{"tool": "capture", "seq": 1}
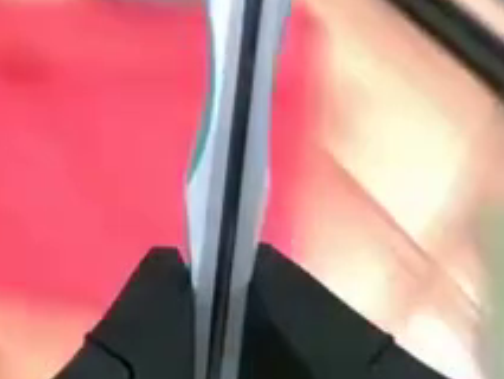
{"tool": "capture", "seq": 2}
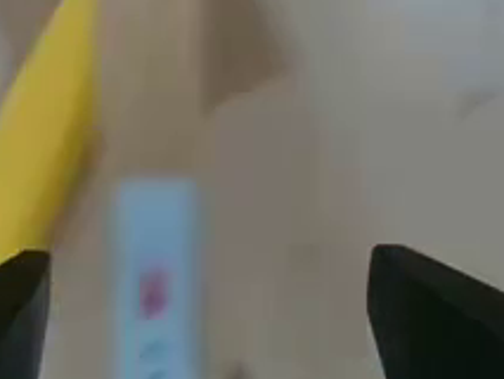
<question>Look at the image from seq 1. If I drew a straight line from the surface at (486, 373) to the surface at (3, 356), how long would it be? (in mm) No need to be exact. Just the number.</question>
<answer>261</answer>
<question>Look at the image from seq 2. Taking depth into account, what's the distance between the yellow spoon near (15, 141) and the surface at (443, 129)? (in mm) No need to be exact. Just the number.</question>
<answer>75</answer>
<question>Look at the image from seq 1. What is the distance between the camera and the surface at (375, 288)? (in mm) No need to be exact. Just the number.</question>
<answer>430</answer>
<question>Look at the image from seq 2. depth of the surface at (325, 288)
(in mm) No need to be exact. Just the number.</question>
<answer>145</answer>
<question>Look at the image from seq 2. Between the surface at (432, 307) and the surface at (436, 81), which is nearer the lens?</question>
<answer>surface at (432, 307)</answer>
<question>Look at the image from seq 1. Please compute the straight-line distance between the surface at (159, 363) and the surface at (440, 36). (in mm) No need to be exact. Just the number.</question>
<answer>442</answer>
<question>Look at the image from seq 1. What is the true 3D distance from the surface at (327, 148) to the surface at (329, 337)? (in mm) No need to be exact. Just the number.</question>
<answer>390</answer>
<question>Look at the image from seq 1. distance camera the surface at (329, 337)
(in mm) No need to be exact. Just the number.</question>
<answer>78</answer>
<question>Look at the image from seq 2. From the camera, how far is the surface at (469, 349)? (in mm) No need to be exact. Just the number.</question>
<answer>84</answer>
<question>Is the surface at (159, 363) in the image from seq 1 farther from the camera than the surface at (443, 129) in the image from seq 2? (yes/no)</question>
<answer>no</answer>
